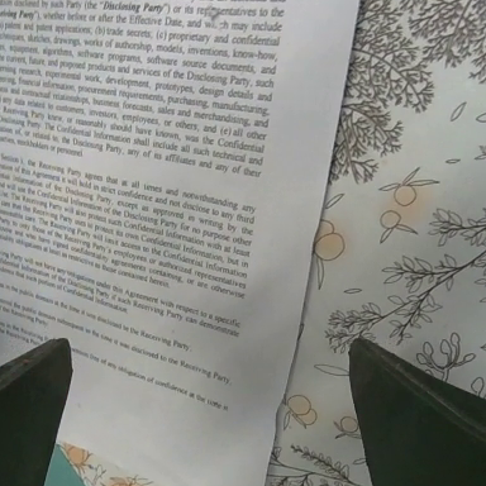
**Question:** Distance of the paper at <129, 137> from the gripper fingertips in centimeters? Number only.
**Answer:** 9.8

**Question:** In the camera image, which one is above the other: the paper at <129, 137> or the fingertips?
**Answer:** the paper at <129, 137>

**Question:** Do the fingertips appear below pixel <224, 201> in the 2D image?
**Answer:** yes

